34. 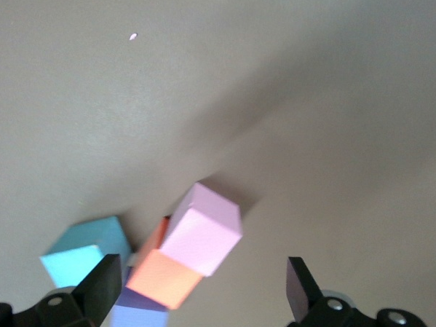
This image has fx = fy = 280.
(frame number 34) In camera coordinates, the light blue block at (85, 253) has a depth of 11.4 inches.
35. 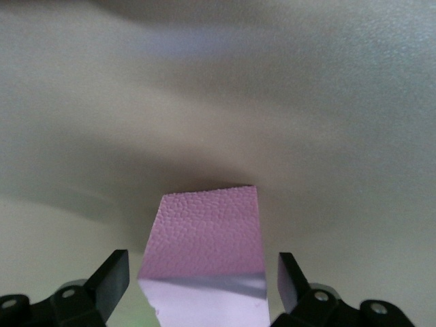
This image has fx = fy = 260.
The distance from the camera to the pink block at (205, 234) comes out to 5.3 inches.
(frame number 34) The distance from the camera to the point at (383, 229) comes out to 13.9 inches.
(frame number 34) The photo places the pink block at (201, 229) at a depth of 10.8 inches.
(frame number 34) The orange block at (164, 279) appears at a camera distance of 11.5 inches.
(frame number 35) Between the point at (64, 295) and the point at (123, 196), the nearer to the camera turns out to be the point at (64, 295).
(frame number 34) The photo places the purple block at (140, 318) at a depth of 12.4 inches.
